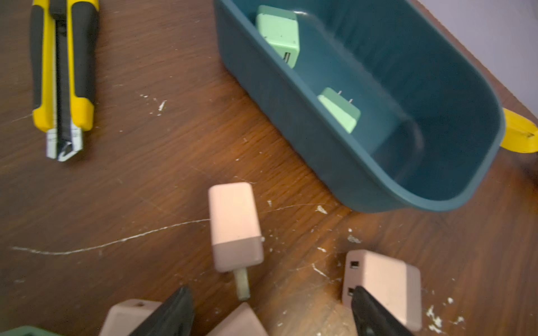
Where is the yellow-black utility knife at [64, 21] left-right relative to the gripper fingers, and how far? left by 156 millimetres
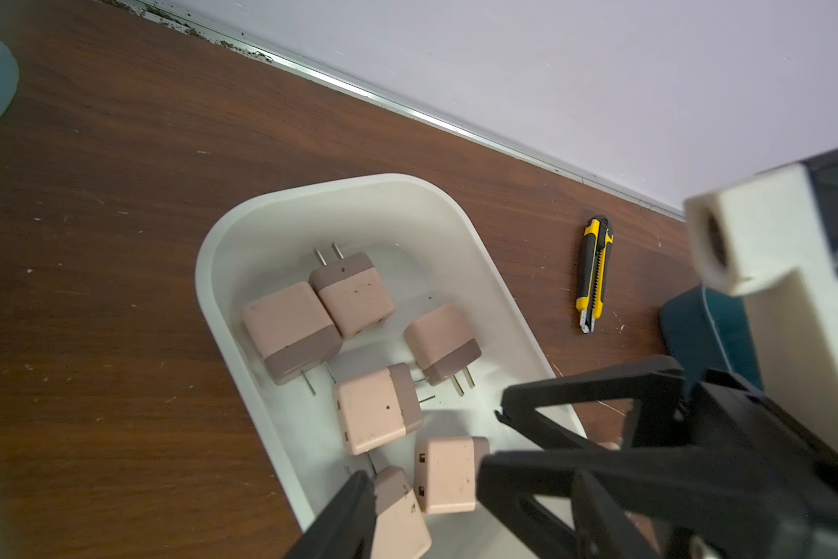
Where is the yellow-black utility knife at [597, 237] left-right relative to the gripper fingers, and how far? right by 157 millimetres
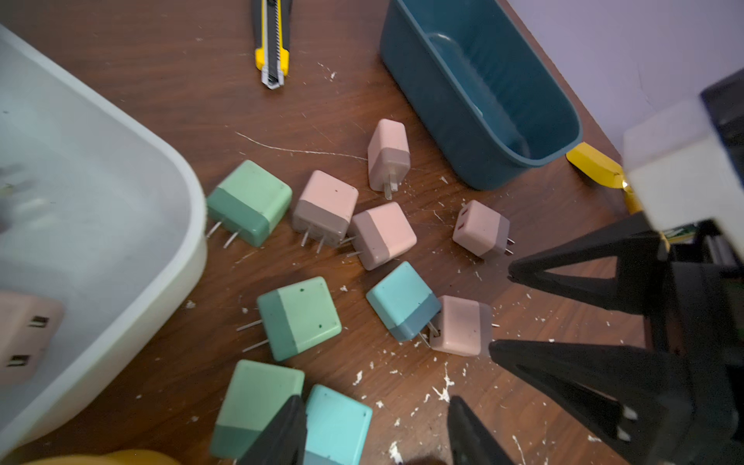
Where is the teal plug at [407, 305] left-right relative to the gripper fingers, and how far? right by 26 millimetres
